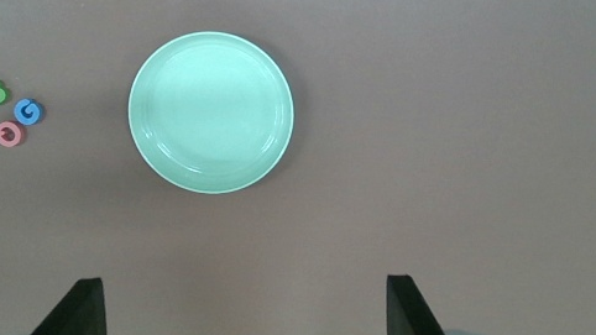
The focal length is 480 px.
Can you confirm the jaws are lined up with the mint green plate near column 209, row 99 to within 5 centimeters?
No.

How far forward along the gripper's pointing direction does the mint green plate sit relative to the gripper's fingertips? In centimetres, please.
43.6 centimeters.

